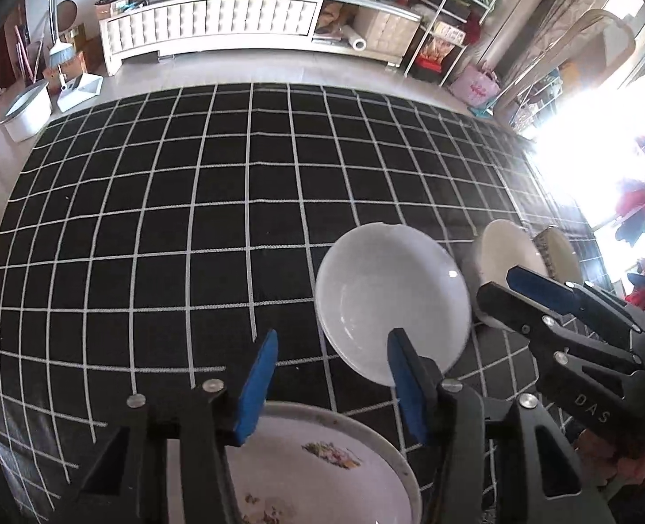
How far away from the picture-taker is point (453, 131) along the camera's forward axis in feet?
1.259

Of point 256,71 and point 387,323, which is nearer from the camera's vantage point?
point 387,323

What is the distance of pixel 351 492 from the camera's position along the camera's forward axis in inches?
5.27

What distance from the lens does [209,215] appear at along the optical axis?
224 millimetres

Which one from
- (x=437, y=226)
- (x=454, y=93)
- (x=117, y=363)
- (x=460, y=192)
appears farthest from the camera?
(x=454, y=93)

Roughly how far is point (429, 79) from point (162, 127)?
176.9 centimetres

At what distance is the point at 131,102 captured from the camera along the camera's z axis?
26.1 centimetres

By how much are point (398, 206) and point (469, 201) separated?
120mm

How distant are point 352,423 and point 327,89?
16.05 inches

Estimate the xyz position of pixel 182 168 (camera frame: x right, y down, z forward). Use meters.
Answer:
(-0.143, -0.094, 0.237)

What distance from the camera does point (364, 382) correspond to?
0.197 meters

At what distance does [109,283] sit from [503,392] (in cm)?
39.4

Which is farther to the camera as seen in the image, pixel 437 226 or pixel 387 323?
pixel 437 226

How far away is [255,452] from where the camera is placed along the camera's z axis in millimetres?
133

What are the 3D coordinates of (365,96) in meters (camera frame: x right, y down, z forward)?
(0.065, -0.256, 0.359)

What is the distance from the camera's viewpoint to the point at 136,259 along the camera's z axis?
0.630ft

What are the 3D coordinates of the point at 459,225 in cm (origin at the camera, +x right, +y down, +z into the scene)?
(16.3, -4.4, 29.1)

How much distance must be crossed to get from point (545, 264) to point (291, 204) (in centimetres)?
30.0

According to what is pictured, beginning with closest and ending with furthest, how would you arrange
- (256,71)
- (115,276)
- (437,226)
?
(115,276) < (437,226) < (256,71)

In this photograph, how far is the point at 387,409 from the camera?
0.191 m

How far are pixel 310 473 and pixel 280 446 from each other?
30mm

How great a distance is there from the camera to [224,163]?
250 millimetres

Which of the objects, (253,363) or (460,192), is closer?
(253,363)
